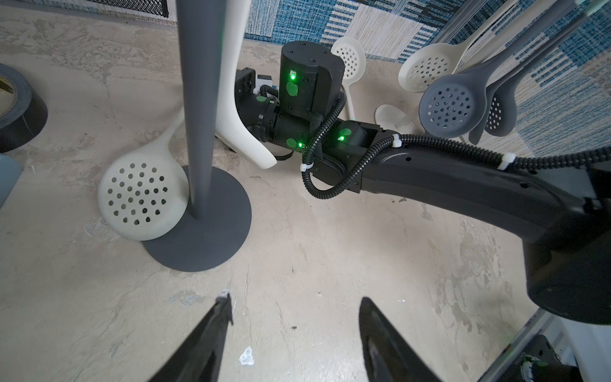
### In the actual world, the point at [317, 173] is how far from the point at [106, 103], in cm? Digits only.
31.3

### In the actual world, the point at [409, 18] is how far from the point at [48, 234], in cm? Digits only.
85.9

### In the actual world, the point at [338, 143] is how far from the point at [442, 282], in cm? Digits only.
34.3

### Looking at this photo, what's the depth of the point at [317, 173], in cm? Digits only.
25.7

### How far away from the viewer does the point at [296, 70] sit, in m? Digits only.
0.210

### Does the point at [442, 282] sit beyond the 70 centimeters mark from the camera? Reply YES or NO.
NO.

